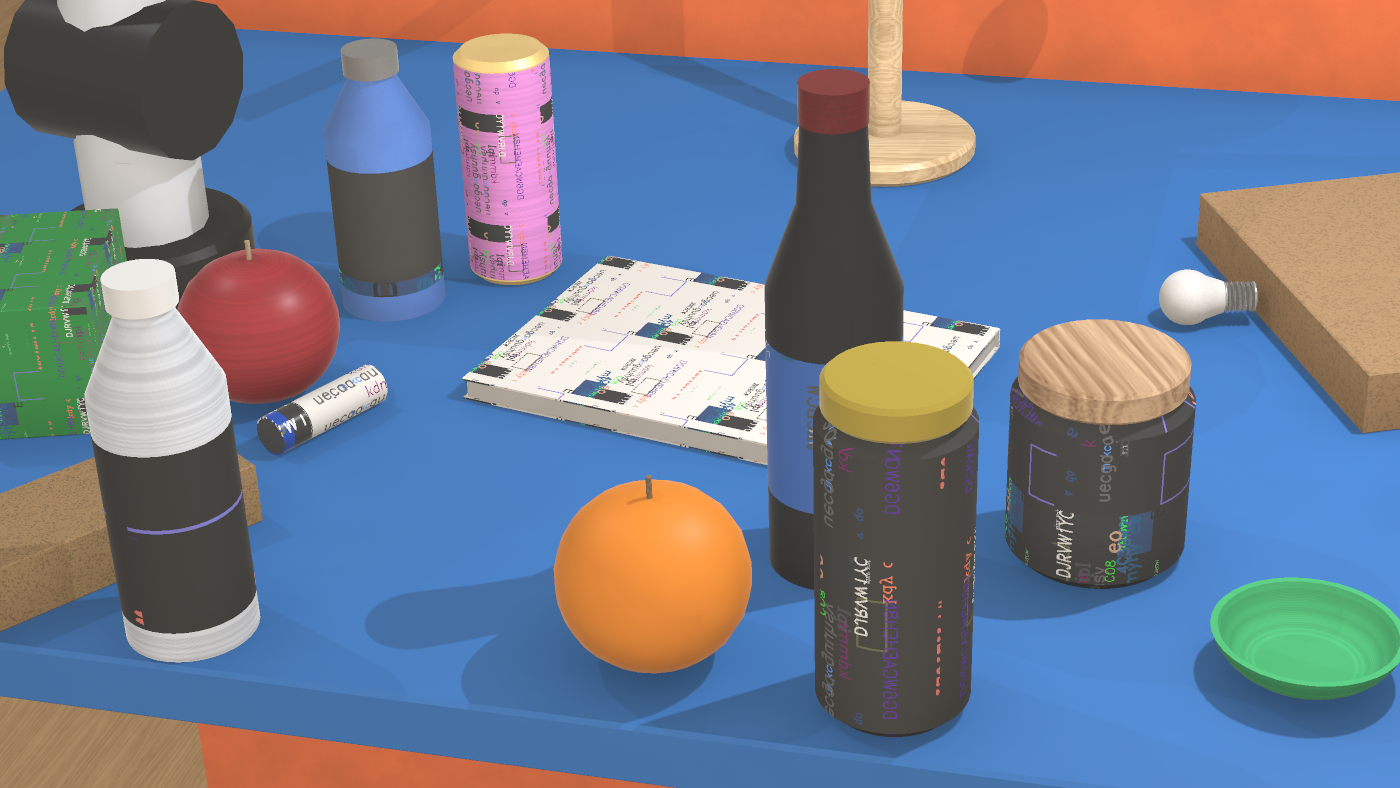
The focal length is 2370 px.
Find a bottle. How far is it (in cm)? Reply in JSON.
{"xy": [169, 474], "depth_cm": 98.1}
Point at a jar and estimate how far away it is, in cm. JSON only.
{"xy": [1099, 453], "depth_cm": 101.4}
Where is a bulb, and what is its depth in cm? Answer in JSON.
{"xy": [1203, 297], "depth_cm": 125.7}
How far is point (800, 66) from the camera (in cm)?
163.3
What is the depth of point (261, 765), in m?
2.078
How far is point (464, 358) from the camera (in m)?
1.266
